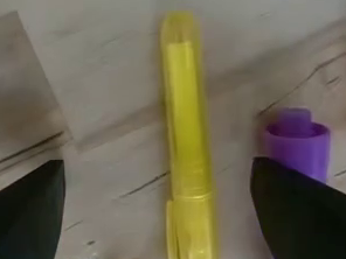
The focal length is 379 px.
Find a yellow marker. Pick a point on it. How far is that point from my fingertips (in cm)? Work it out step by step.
Where the fingertips would meet: at (164, 172), depth ≈ 10.9 cm
Yellow marker: at (187, 148), depth ≈ 11.0 cm
Ahead = object depth - fingertip depth = 11.0 - 10.9 = 0.1 cm
Right of the fingertips ≈ 0.7 cm
Down from the fingertips ≈ -0.7 cm
Distance = √(ahead² + right² + down²) = √(0.1² + 0.7² + (-0.7)²) = 1.0 cm
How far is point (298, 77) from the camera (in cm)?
11.9
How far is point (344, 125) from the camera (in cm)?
12.5
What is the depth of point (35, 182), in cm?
8.8
